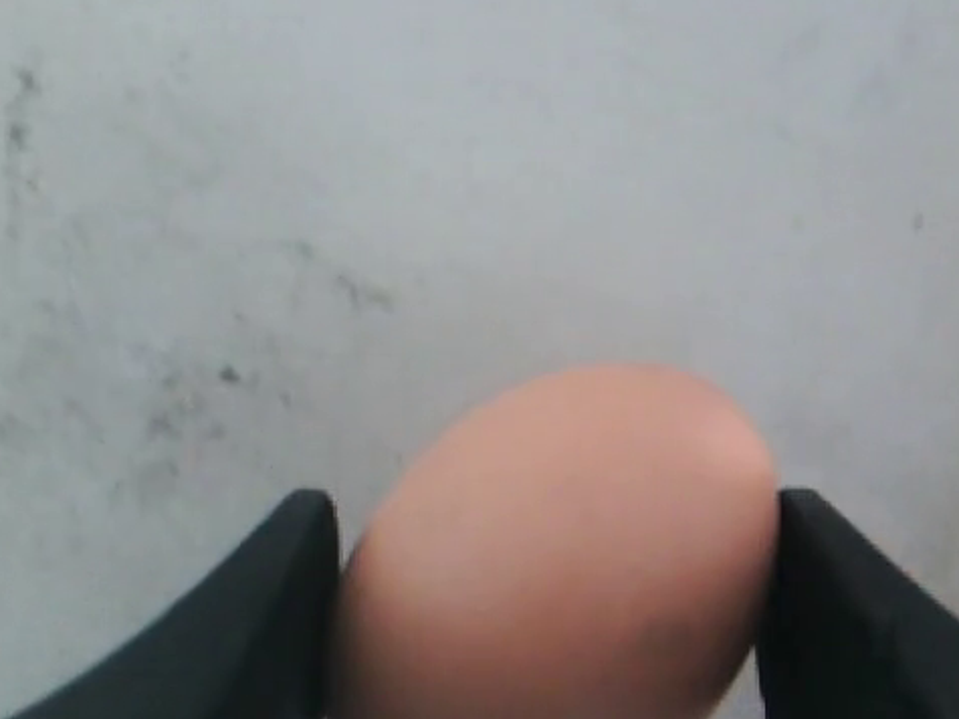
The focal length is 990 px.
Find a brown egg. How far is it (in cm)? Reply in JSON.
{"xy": [556, 582], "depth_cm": 9.0}
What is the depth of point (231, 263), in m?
0.146
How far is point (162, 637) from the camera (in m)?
0.083
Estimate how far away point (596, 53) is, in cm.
15.2
